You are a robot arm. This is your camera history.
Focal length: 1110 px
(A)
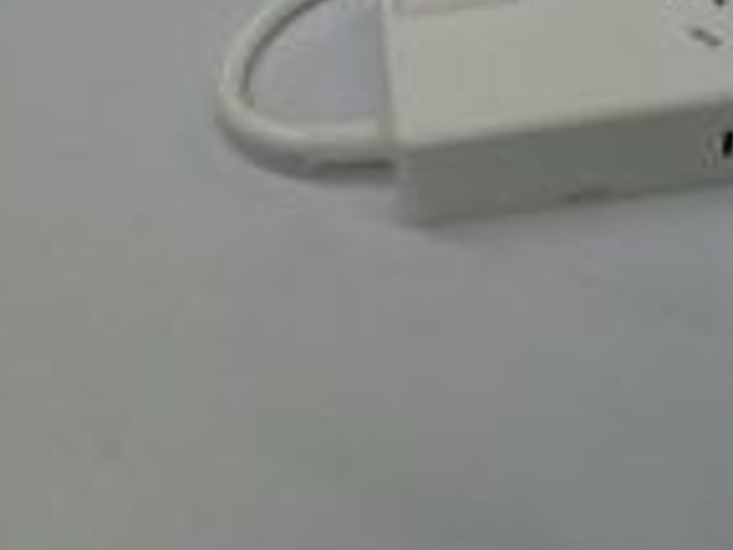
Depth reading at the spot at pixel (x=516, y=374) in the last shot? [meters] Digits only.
0.216

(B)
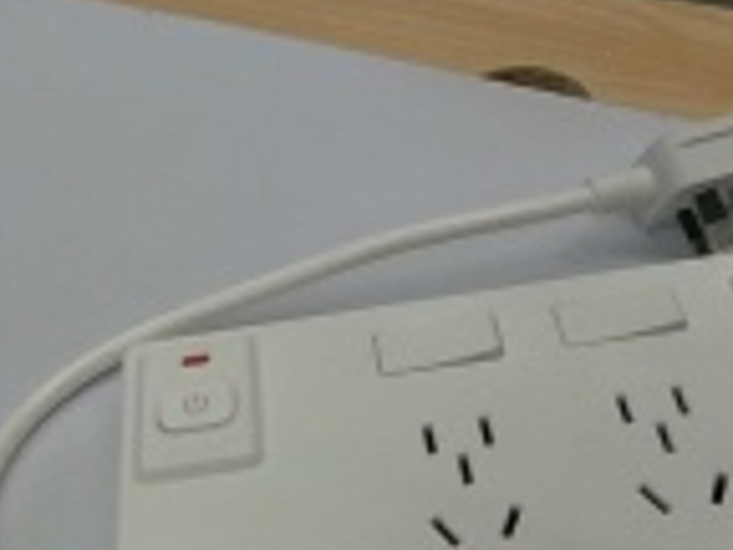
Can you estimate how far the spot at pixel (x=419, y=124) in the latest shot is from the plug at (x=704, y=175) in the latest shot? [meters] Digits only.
0.106

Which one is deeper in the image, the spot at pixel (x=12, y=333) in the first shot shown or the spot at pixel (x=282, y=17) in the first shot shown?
spot at pixel (x=282, y=17) in the first shot shown

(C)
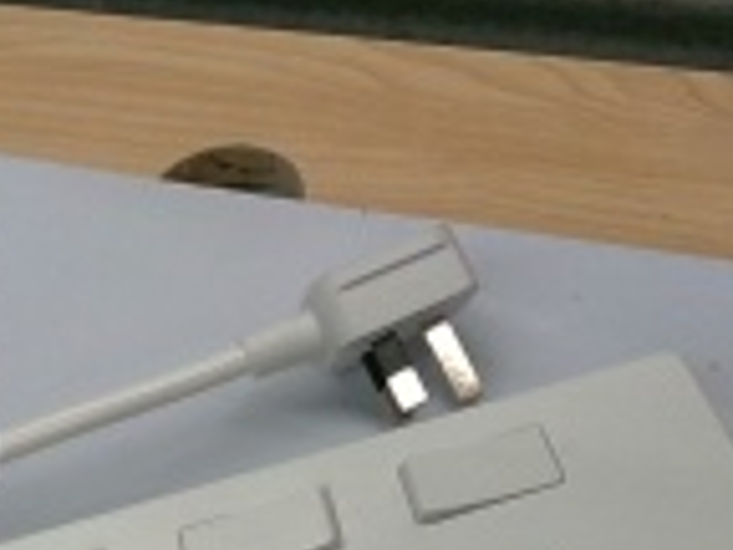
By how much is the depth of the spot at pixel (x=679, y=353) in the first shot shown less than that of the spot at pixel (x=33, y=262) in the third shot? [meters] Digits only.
0.091

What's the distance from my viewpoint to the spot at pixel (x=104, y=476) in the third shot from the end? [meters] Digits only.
0.213

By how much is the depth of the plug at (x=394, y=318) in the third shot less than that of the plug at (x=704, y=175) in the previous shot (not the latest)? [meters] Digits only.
0.052

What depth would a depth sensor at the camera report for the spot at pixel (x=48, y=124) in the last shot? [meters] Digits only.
0.380

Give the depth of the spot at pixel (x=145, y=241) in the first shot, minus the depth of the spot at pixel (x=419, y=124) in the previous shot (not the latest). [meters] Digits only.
-0.112

